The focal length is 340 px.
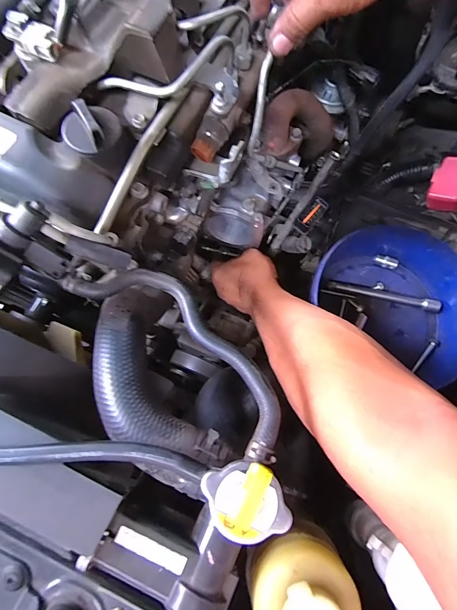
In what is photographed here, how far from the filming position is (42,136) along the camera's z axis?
284mm

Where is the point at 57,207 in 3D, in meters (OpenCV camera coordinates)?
(-0.141, -0.081, 0.279)

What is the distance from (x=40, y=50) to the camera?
0.284 m

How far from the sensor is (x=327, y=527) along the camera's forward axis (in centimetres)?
31.7

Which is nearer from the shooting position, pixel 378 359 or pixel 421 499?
pixel 421 499

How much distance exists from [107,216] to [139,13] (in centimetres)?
16.0

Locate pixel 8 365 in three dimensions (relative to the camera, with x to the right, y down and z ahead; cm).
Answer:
(-17.6, 4.9, 27.1)

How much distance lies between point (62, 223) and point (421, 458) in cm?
28.8

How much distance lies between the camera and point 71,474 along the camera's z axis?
0.229 metres

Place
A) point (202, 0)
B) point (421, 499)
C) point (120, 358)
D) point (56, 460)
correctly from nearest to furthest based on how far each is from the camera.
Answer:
1. point (421, 499)
2. point (56, 460)
3. point (120, 358)
4. point (202, 0)

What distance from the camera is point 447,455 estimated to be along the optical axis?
0.195m

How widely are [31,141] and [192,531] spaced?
12.81 inches

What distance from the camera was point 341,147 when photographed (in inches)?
22.07

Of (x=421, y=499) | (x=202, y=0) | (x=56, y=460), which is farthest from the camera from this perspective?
(x=202, y=0)

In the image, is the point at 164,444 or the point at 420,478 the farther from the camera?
the point at 164,444

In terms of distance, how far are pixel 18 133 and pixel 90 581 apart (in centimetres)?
34.5

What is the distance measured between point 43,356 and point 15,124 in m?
0.193

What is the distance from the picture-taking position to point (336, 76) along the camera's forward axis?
0.479 metres

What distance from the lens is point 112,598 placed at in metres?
0.236

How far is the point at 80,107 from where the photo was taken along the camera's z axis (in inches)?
10.84

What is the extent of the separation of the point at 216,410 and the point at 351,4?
1.181 ft

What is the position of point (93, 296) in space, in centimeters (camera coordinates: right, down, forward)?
(-11.3, -0.7, 28.2)

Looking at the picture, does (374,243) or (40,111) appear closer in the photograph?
(40,111)
